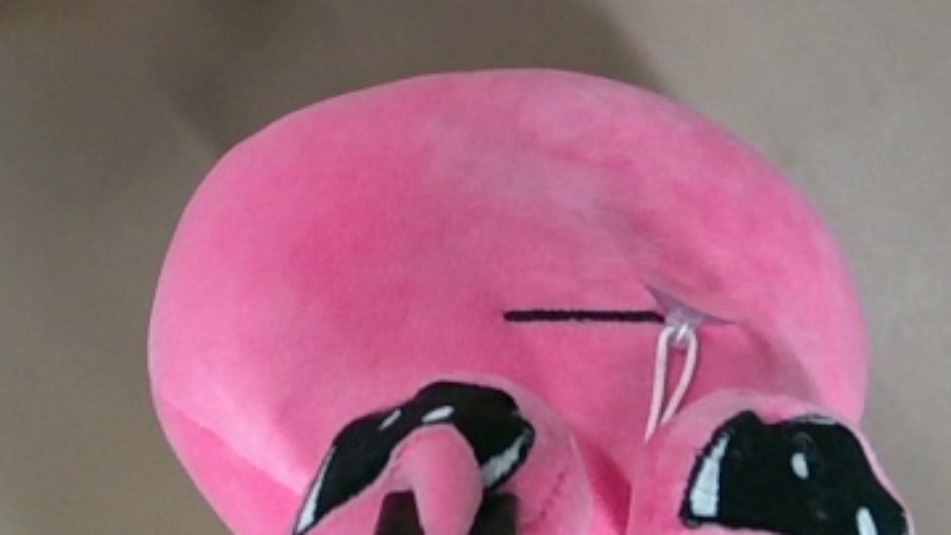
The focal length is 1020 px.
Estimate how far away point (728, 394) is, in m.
0.190
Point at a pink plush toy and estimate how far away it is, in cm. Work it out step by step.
Position in the image: (449, 291)
Endpoints: (157, 310), (860, 415)
Apparent span = √((860 - 157)² + (415 - 310)²) = 711 px
Real span ≈ 15.2 cm
Distance from the camera = focal length · real span / apparent span = 1020 · 15.2 / 711 = 21.8 cm
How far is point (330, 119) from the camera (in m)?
0.237
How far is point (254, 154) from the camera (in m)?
0.235
